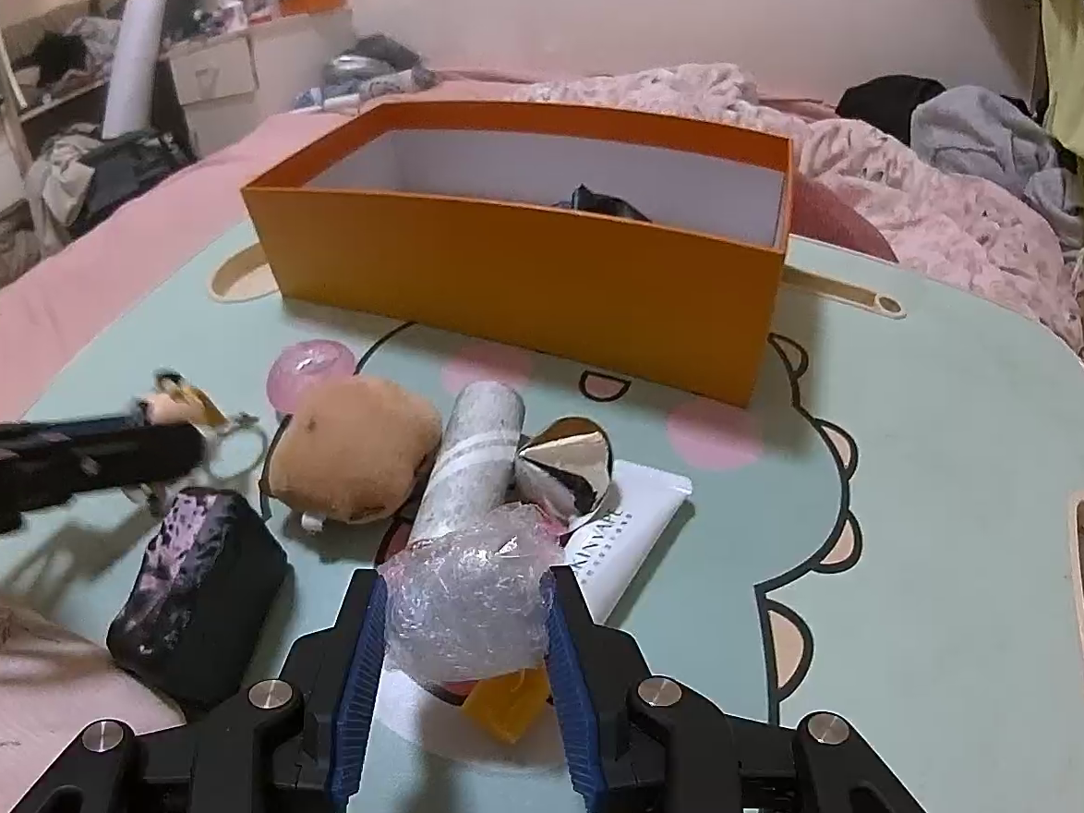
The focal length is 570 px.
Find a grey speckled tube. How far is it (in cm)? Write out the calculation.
Location: (468, 479)
Edges: (437, 455), (510, 479)
Size in the image = sqrt((510 - 437)**2 + (479 - 455)**2) = 77 px
Real size ~ 2.2 cm
Distance from the camera = focal length * real size / size in the image = 570 * 2.2 / 77 = 16.3 cm
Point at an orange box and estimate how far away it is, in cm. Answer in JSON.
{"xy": [416, 212], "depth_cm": 19.7}
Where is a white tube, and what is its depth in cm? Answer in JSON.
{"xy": [611, 546], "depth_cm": 14.7}
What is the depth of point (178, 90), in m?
1.28
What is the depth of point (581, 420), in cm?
16.6
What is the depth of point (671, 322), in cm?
18.0
